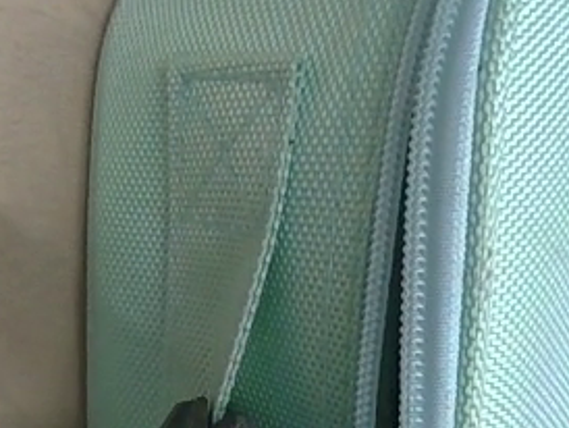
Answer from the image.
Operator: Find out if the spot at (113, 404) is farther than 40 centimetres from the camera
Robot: nope
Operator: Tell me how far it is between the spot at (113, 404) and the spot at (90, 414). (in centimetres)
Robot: ~1.1 centimetres
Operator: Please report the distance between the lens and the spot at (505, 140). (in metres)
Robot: ~0.121 metres
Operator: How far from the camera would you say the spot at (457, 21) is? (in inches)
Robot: ~4.7 inches
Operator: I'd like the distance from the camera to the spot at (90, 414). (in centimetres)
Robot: ~17.4 centimetres
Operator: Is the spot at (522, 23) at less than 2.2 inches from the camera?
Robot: nope
